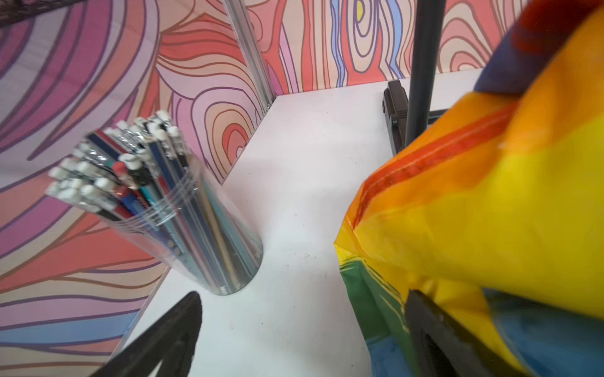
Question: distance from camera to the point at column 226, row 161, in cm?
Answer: About 46.9 cm.

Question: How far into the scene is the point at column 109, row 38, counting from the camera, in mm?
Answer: 268 mm from the camera.

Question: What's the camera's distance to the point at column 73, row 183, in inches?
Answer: About 4.9 in.

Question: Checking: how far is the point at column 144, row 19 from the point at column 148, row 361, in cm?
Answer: approx 40.9 cm

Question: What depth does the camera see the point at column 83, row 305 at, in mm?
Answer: It's 253 mm away.

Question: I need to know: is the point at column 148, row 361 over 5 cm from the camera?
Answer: Yes

